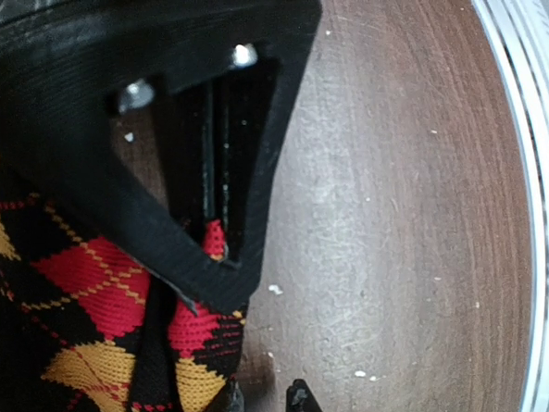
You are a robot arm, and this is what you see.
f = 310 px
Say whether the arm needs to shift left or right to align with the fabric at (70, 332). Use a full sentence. With the gripper as reference, the fabric at (70, 332) sits to the left.
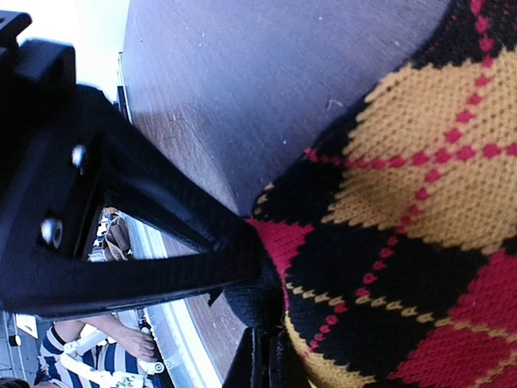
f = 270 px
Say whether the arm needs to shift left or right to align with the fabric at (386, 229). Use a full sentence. With the gripper as reference, the fabric at (386, 229) sits to the right.
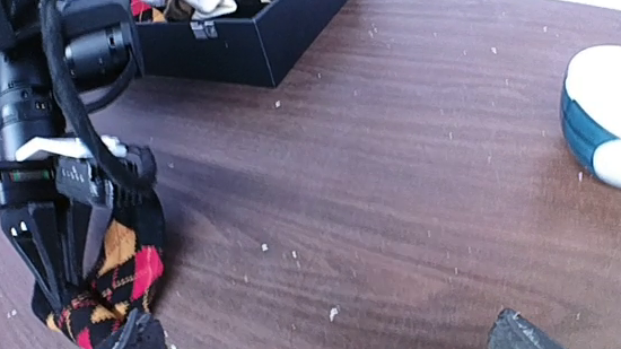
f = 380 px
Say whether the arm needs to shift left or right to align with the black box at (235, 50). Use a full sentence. With the gripper as reference, the black box at (235, 50) sits to the left.
